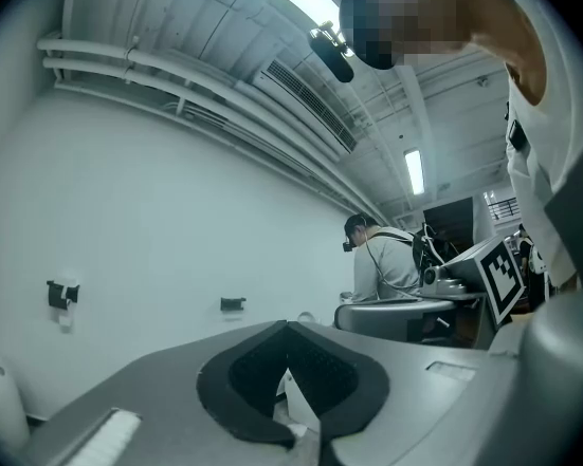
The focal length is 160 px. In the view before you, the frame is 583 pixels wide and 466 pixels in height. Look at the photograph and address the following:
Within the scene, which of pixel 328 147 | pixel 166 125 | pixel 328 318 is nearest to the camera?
pixel 166 125

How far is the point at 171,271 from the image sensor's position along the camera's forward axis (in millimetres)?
859

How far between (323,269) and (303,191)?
1.06 metres

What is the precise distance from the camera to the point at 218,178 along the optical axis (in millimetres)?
1265

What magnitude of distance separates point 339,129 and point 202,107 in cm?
128.3

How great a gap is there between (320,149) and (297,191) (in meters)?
0.60

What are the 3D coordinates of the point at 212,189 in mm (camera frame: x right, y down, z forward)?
(-649, -363, 1203)

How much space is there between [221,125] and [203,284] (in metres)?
1.39

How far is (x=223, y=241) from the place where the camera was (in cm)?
118.0

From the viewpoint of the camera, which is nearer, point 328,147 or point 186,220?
point 186,220

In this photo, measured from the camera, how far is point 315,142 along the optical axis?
59.66 inches

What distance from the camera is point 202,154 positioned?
3.915 feet

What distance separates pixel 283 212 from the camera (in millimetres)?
1738

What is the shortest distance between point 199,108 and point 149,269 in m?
1.33

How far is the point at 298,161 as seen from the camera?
1.66m

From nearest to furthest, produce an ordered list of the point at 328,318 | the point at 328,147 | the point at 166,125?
the point at 166,125 → the point at 328,147 → the point at 328,318

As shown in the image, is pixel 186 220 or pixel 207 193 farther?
pixel 207 193

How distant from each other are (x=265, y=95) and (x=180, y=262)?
1.44m

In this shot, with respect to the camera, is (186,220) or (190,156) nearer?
(186,220)

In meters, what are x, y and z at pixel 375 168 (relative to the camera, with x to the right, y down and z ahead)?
(1.306, -1.002, 2.271)

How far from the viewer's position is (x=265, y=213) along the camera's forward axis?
1.55m

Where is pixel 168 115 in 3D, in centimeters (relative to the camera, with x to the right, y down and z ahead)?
(-98.2, -97.8, 92.1)

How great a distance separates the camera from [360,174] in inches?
95.95
